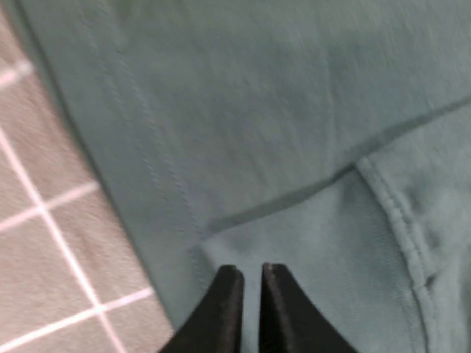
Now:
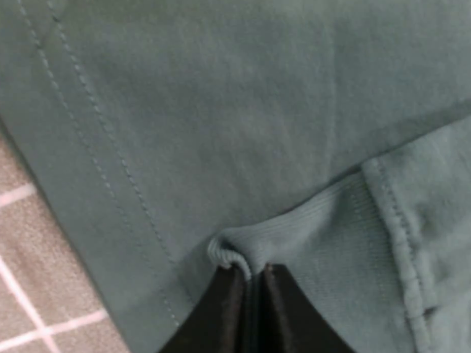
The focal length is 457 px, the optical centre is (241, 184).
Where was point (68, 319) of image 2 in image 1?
[120, 296]
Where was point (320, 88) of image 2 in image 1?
[321, 98]
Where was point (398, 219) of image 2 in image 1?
[392, 201]
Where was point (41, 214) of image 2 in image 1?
[104, 206]
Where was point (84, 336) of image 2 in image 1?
[133, 311]
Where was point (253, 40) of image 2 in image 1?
[268, 63]
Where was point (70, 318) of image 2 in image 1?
[121, 295]
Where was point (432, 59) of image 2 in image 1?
[407, 74]
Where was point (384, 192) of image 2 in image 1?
[376, 180]
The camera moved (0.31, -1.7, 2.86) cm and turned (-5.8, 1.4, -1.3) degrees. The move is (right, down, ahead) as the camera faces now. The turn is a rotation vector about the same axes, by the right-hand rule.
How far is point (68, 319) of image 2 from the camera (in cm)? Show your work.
In image 1: (120, 296)
Lens distortion: small
Corrected for the turn = (120, 296) rotated by (5.8, -1.4, 1.3) degrees = (108, 246)
Parallax in y = 246 - 319 = -73 px
Pixels from centre = 246 - 184 = 62 px
Depth = (focal length · move down - pixels from centre · move ahead) / parallax = (457 · (-1.7) - 62 · 2.86) / (-73) = (-776.9 - 177.32) / (-73) = -954.22 / (-73) = 13.1 cm
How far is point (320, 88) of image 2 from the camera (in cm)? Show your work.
In image 1: (321, 98)
Lens distortion: small
Corrected for the turn = (321, 98) rotated by (5.8, -1.4, 1.3) degrees = (314, 51)
Parallax in y = 51 - 88 = -37 px
Pixels from centre = 51 - 184 = -133 px
Depth = (focal length · move down - pixels from centre · move ahead) / parallax = (457 · (-1.7) - (-133) · 2.86) / (-37) = (-776.9 - (-380.38)) / (-37) = -396.52 / (-37) = 10.7 cm
